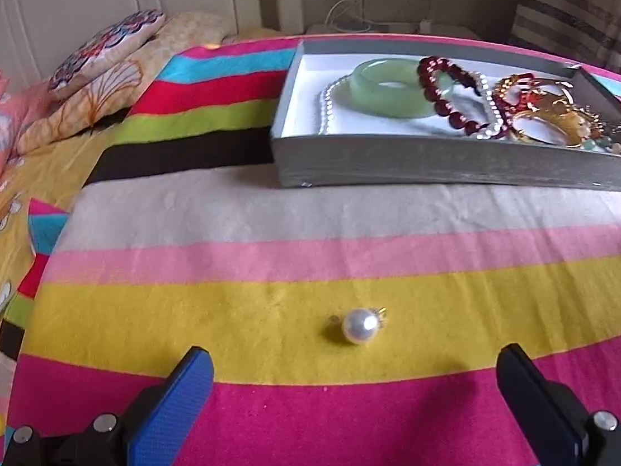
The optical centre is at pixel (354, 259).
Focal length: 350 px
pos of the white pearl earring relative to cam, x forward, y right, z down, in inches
4.9, 0.1, 1.1
